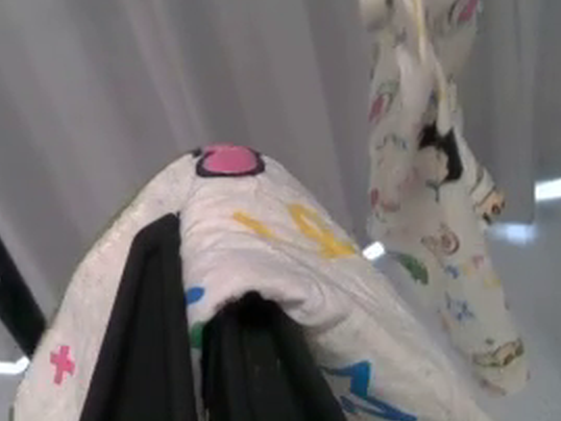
> How far away from the viewer does point (551,397) sit in metres?
From the viewpoint of this photo, point (551,397) is 1.28 meters away.
> I'm wondering how far point (322,40) is from point (551,397). Use metres.
Taking depth into account, point (551,397) and point (322,40) are 0.75 meters apart.
> Which is nearest the camera out of point (509,140) and point (40,3)?
The nearer to the camera, of point (509,140) and point (40,3), is point (40,3).
> I need the actual distance from point (553,142) to point (57,282), not the on-screen one. Use metres.
In the real scene, point (553,142) and point (57,282) are separated by 1.09 meters, point to point.
> Kindly provide the distance between point (40,3) and point (228,9). Use metres.
Measured in 3D, the distance from point (40,3) to point (228,9) is 0.32 meters.
> How far back from the lens is point (57,282) in metres?
In this image, the depth of point (57,282) is roughly 1.41 meters.
